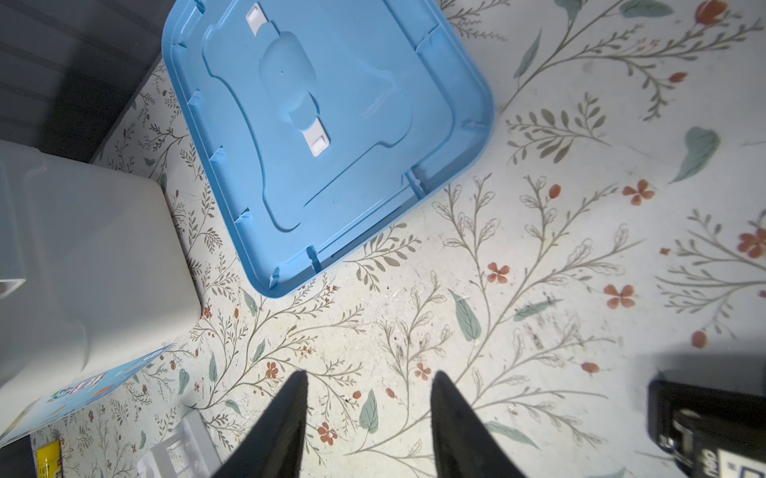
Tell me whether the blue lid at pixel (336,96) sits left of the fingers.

yep

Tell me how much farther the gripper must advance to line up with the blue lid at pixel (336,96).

7.4 in more.

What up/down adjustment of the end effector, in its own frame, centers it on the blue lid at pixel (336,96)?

Go 3.2 in up.

